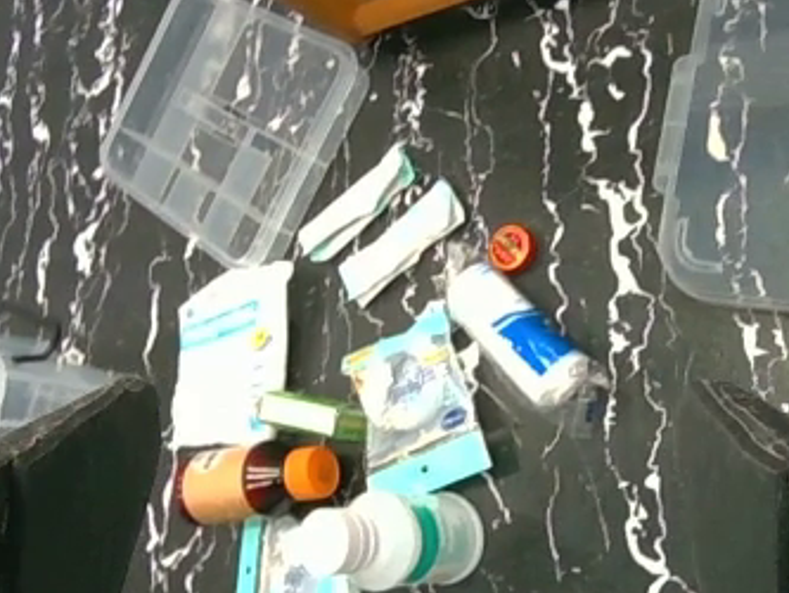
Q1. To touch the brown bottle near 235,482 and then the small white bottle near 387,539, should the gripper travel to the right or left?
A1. right

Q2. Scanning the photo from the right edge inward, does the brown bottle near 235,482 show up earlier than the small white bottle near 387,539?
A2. no

